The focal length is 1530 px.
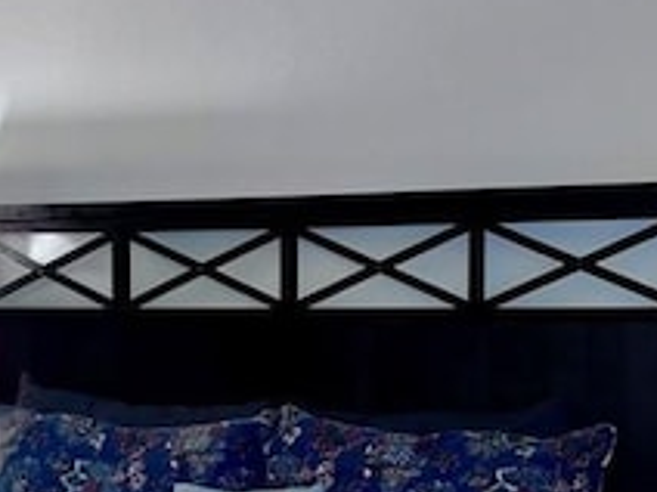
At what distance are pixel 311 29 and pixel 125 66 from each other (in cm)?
54

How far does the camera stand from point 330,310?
3.73 m

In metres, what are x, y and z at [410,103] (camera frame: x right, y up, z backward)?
(0.19, 0.34, -3.69)

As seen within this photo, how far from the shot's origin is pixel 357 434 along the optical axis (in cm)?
334

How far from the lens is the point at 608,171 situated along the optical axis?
3.49m

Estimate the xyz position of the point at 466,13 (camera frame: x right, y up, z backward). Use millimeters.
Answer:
(317, 536, -3628)

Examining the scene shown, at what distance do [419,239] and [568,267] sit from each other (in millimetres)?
369

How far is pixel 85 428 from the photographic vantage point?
11.7 feet

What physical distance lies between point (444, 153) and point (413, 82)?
0.19 m

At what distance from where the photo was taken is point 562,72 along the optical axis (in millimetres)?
3535

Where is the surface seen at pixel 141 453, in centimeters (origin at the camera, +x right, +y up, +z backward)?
(-43, -47, -346)

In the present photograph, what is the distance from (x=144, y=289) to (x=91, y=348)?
21cm

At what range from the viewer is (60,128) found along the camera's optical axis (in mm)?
4113

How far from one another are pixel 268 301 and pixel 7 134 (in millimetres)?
938

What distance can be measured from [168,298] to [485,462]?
1117 millimetres

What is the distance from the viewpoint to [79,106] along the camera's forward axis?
408cm

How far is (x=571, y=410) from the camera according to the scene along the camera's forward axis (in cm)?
345

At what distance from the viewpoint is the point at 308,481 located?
328cm
